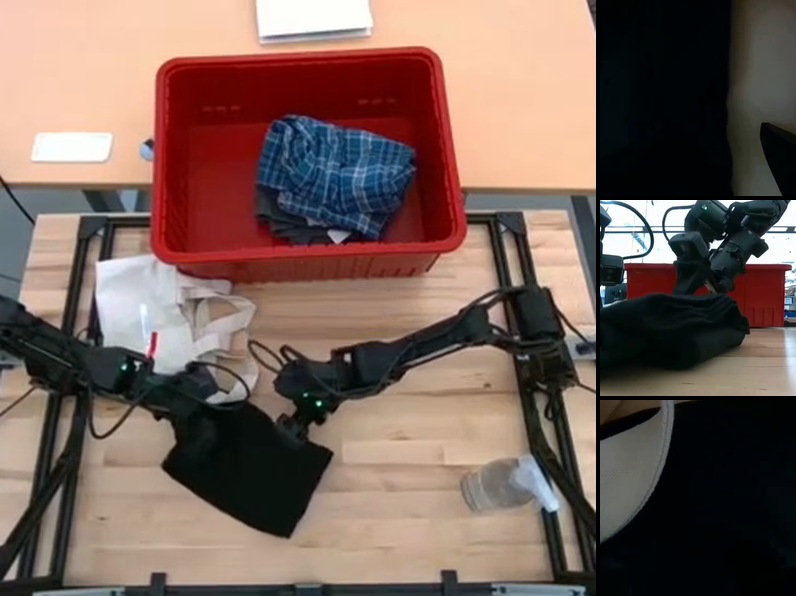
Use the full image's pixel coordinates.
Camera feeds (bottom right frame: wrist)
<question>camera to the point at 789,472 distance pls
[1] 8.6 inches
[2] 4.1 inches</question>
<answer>[1] 8.6 inches</answer>
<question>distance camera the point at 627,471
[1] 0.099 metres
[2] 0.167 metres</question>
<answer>[1] 0.099 metres</answer>
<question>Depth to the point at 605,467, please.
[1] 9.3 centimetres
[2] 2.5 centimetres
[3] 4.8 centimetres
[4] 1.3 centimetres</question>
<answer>[1] 9.3 centimetres</answer>
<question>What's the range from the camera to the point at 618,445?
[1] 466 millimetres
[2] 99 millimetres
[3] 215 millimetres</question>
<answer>[2] 99 millimetres</answer>
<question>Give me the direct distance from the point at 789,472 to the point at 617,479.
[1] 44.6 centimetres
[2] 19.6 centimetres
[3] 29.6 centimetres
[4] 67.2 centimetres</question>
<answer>[2] 19.6 centimetres</answer>
